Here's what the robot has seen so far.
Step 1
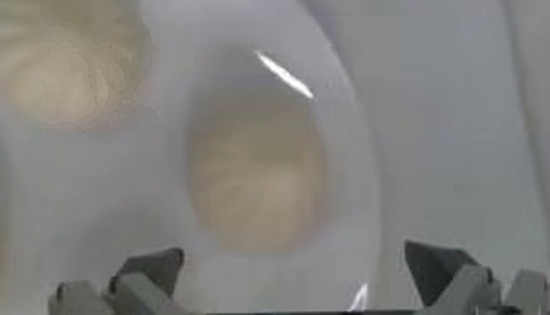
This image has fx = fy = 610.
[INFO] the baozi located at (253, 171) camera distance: 34.9 cm
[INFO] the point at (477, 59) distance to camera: 42.6 cm
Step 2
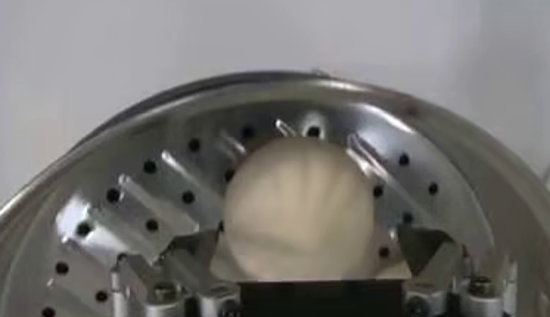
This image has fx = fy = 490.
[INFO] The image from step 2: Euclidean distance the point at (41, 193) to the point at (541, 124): 43.3 cm
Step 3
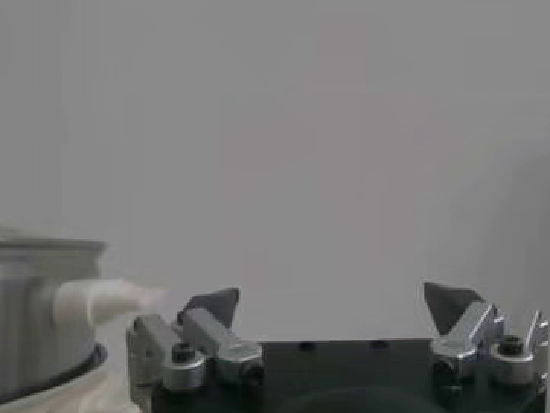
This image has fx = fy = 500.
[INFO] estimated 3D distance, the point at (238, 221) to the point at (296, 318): 15.1 cm
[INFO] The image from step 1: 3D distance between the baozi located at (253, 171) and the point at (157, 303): 18.3 cm
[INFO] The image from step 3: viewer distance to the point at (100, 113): 69.1 cm
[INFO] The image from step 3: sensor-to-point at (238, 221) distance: 68.4 cm
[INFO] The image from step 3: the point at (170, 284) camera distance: 68.0 cm
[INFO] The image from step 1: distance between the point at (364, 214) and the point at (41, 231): 17.8 cm
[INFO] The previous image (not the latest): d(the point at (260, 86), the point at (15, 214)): 9.7 cm
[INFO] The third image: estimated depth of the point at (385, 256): 68.1 cm
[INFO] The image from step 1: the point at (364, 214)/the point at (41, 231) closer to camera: the point at (41, 231)
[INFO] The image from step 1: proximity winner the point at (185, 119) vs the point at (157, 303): the point at (157, 303)
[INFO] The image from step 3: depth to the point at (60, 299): 27.4 cm
